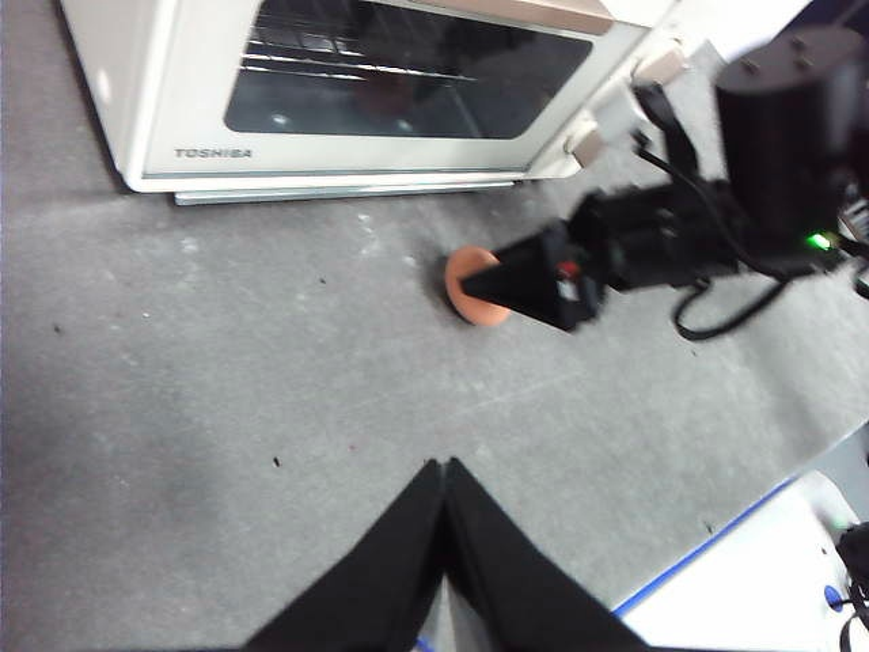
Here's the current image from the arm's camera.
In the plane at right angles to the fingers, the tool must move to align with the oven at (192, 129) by 12.5 cm to the left and 5.5 cm up.
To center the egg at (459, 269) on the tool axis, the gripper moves 0.9 cm to the right and 4.0 cm down.
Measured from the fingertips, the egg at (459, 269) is 30.9 cm away.
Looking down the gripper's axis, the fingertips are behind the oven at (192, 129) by 21.4 cm.
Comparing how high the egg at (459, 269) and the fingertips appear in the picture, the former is higher.
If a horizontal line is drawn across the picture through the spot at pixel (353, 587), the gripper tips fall above it.
